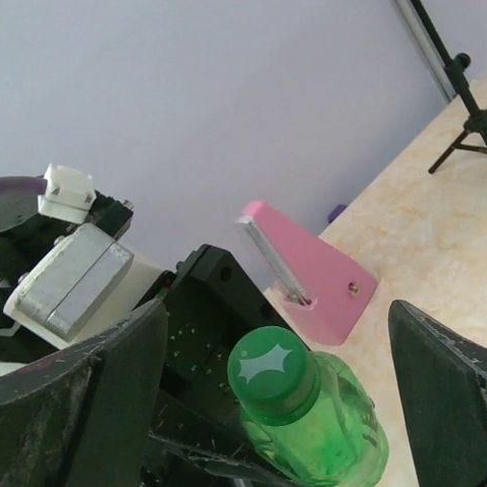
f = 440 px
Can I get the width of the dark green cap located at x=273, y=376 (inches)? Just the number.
1.1
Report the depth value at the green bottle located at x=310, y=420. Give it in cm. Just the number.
16.8
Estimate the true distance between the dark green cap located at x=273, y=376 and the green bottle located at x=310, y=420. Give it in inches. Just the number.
1.2
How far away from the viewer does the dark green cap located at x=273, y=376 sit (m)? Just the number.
0.151
